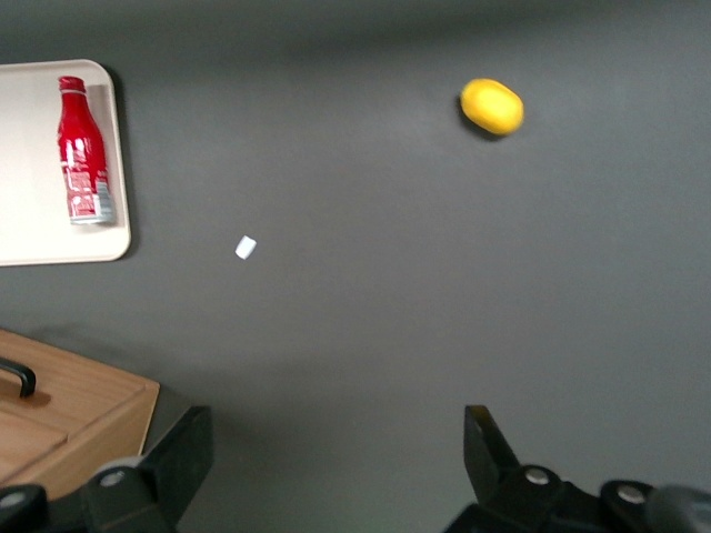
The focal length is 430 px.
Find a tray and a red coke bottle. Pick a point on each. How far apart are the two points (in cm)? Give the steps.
Tray: at (33, 179), depth ≈ 59.5 cm
Red coke bottle: at (83, 153), depth ≈ 55.1 cm
Gap across the image ≈ 10.2 cm
Depth gap = 59.5 - 55.1 = 4.4 cm
Straight-line distance = √(gap across the image² + depth gap²) = √(10.2² + 4.4²) = 11.1 cm
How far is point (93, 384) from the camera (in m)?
0.561
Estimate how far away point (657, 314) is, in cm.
58.6
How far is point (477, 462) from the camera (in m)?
0.117
